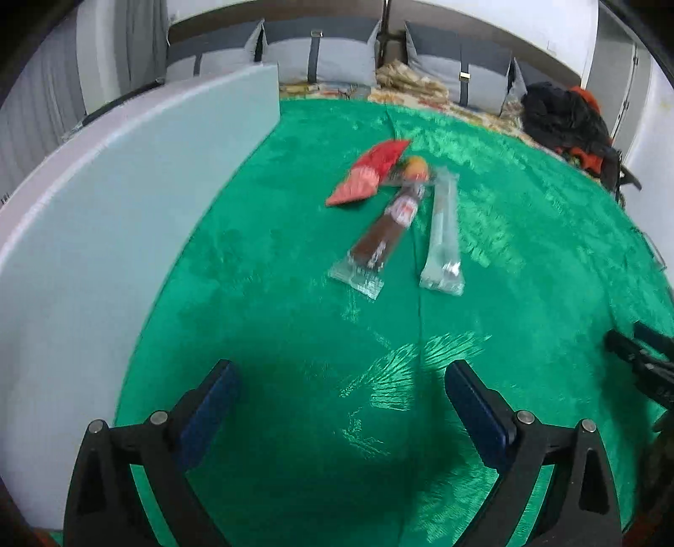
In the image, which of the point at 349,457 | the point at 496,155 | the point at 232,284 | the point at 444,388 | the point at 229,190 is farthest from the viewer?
the point at 496,155

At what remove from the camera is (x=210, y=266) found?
158mm

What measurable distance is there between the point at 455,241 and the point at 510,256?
0.216 feet

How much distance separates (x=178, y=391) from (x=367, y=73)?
51.58 inches

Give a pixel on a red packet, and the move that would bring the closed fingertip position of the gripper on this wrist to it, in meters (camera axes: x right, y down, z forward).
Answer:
(371,173), offset (0.024, -0.126, 0.058)

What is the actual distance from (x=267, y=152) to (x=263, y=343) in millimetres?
231

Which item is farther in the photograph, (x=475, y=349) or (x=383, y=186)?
(x=383, y=186)

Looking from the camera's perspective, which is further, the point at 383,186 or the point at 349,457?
the point at 383,186

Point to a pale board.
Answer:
(105, 219)

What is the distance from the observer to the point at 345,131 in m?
0.31

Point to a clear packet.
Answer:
(442, 236)

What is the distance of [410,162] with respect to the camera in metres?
0.23

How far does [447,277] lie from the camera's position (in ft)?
0.50

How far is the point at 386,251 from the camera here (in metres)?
0.16

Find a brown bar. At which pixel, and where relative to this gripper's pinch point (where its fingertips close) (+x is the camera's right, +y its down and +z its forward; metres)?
[386,229], offset (0.030, -0.074, 0.034)

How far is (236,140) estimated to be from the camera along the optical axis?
0.21 metres

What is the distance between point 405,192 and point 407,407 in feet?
0.50

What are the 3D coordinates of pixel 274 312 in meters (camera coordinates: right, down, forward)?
(-0.037, 0.013, 0.141)

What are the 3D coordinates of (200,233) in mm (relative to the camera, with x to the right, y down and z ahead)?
(-108, -43, 176)

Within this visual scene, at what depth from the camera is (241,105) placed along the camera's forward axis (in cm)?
20.0

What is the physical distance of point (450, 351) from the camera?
0.432ft
